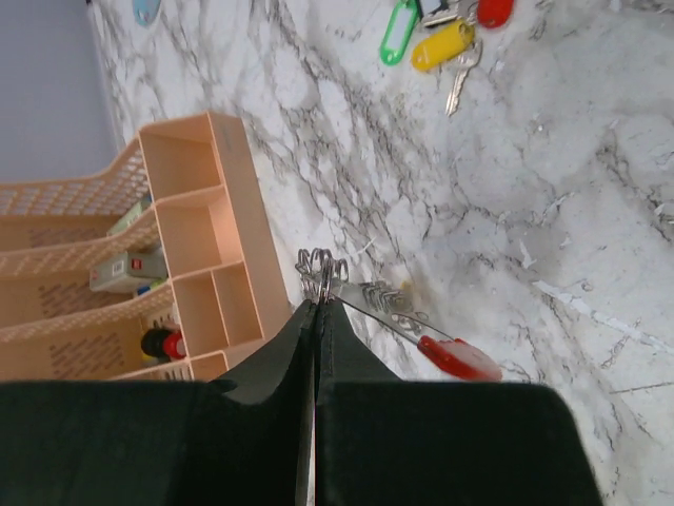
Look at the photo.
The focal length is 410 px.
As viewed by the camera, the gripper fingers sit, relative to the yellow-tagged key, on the left.
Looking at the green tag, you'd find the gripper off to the left in this shot.
